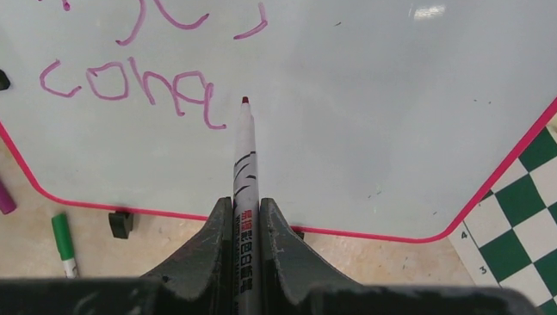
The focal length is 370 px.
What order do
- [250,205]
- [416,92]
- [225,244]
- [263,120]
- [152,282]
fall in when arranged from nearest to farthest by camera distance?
[152,282] < [225,244] < [250,205] < [416,92] < [263,120]

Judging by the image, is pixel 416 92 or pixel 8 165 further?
pixel 8 165

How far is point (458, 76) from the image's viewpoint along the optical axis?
0.201 meters

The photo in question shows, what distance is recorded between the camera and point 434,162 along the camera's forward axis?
0.826 ft

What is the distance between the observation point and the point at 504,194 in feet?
1.147

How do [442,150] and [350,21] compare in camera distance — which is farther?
[442,150]

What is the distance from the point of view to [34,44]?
0.651 ft

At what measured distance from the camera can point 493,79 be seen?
0.202 metres

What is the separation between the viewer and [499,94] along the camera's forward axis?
0.684 ft

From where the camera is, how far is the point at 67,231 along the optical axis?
33.1cm

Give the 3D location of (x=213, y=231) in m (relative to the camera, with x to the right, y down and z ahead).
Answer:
(-0.018, 0.020, 0.100)

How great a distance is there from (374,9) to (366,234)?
8.01 inches

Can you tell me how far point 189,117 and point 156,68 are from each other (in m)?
0.039

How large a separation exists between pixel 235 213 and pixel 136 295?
8.8 centimetres

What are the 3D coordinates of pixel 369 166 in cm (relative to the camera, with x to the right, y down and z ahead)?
(6.2, 0.6, 25.9)

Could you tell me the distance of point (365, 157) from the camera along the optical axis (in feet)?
0.829

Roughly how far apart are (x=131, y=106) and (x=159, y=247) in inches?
6.33

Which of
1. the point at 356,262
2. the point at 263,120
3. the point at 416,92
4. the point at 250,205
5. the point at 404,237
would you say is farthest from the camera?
the point at 356,262

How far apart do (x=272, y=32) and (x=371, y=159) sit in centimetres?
11.3

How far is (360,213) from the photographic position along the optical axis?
0.993ft

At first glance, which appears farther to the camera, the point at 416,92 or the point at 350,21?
the point at 416,92

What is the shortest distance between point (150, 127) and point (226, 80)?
69mm

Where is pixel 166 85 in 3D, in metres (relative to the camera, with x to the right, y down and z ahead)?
(-0.066, -0.042, 0.216)
